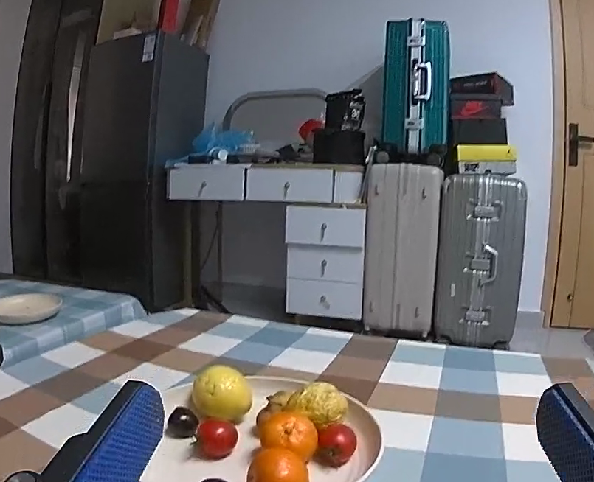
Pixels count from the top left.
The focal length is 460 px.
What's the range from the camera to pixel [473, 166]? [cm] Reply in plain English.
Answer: In camera coordinates, pixel [473, 166] has a depth of 184.7 centimetres.
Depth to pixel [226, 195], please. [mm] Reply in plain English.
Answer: The distance from the camera to pixel [226, 195] is 2079 millimetres.
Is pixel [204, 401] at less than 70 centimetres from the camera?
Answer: Yes
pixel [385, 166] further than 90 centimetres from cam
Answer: Yes
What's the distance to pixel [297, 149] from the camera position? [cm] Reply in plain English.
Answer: From the viewpoint of this photo, pixel [297, 149] is 227.4 centimetres away.
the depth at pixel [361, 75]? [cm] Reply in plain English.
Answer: Looking through the camera, pixel [361, 75] is about 234.6 centimetres away.
